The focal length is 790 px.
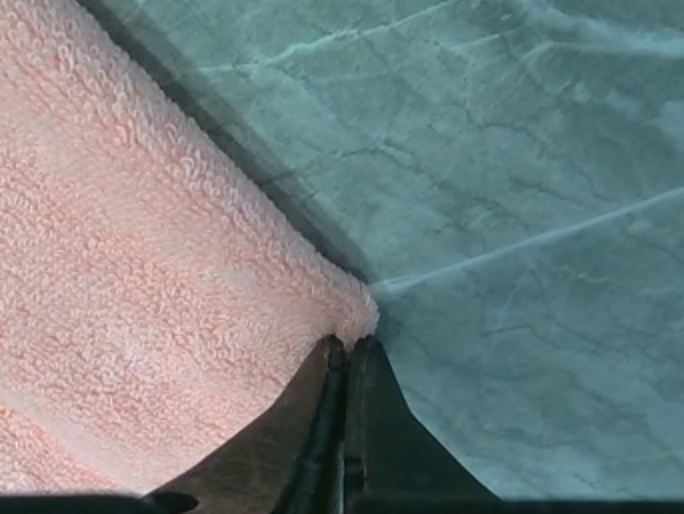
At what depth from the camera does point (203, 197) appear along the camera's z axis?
0.132m

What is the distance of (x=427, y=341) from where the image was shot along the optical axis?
148mm

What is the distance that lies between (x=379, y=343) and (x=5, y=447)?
94 millimetres

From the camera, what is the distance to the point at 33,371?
0.162 meters

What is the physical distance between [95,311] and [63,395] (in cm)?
2.7

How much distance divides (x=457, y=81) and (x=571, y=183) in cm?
2.6

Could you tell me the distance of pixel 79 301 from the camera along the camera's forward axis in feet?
0.488

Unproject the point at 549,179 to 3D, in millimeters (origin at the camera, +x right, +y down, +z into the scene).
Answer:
(33, -12, 124)

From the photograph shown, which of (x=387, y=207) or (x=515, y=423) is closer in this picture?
(x=387, y=207)

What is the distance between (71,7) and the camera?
0.375 ft

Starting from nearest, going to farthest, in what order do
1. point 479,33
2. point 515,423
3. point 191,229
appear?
point 479,33
point 191,229
point 515,423

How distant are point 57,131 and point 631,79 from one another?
0.291 ft

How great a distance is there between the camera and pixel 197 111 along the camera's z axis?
12.3 centimetres

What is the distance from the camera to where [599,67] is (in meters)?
0.112

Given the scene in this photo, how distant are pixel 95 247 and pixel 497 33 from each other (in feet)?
0.256

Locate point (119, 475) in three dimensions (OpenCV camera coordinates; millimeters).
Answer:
(-50, 49, 180)

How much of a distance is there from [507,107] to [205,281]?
0.062 meters

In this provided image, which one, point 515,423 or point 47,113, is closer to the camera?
point 47,113

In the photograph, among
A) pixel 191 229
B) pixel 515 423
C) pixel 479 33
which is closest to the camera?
pixel 479 33

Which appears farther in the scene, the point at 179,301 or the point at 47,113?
the point at 179,301

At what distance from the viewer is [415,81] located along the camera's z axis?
116 millimetres

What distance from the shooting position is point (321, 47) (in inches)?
4.50

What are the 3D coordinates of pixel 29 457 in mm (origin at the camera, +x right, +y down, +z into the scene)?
(-70, 45, 179)
